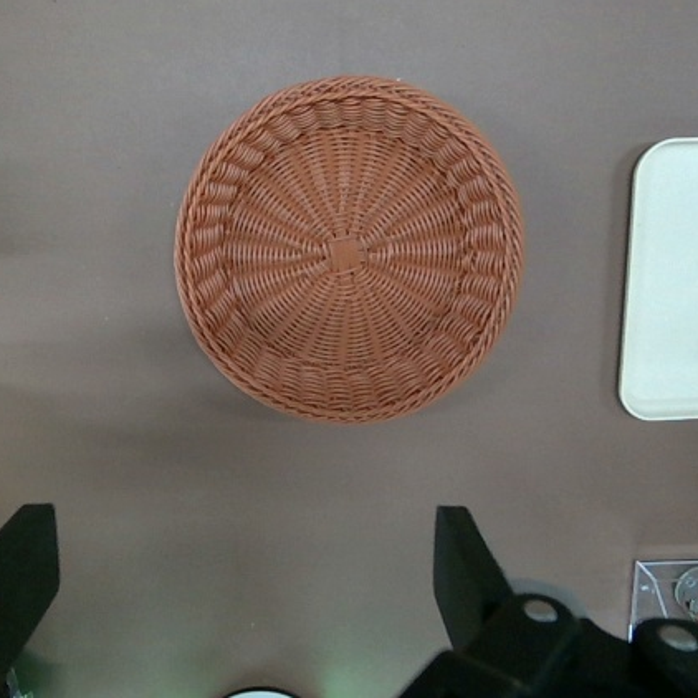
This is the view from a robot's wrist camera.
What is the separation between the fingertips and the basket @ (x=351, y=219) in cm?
~43.6 centimetres
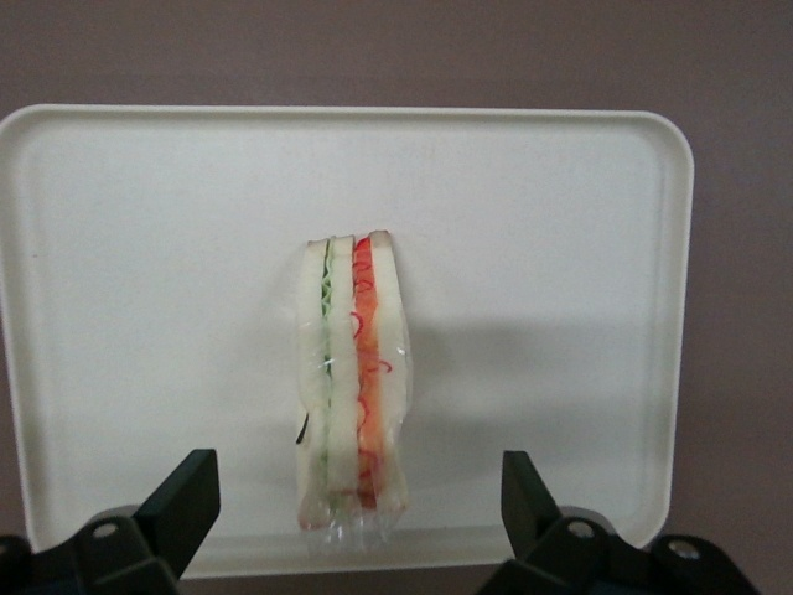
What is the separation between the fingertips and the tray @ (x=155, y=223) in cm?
~18.5 centimetres
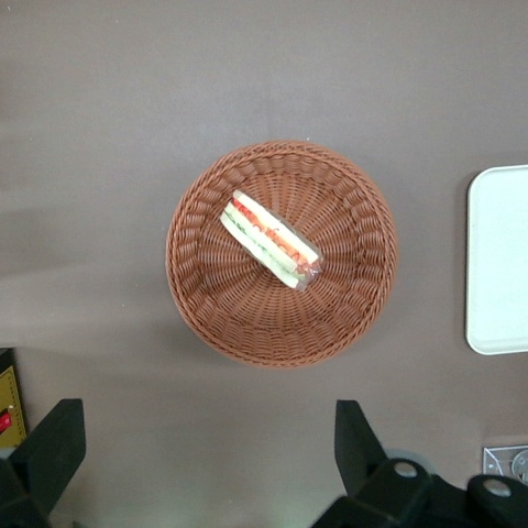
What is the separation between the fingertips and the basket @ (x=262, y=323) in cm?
~43.9 centimetres
